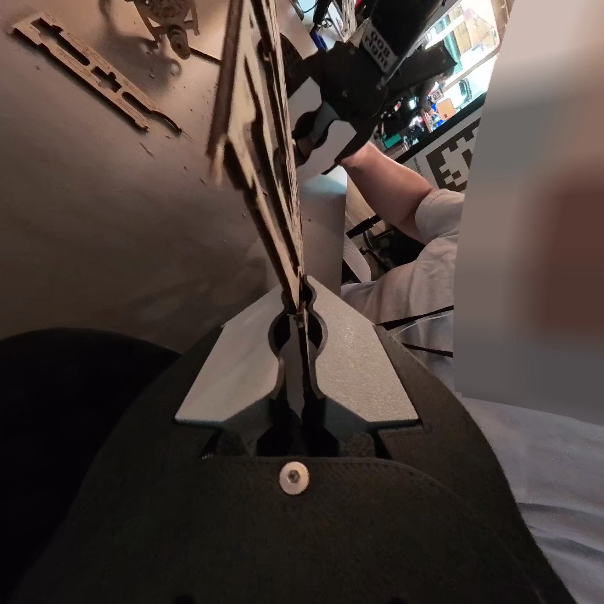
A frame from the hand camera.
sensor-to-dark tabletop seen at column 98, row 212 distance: 138 mm
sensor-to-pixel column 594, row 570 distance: 182 mm
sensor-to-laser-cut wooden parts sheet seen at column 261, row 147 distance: 62 mm
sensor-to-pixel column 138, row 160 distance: 165 mm
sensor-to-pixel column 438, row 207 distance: 407 mm
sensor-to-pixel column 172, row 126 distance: 196 mm
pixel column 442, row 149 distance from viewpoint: 703 mm
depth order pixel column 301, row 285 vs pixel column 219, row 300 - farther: pixel column 219, row 300
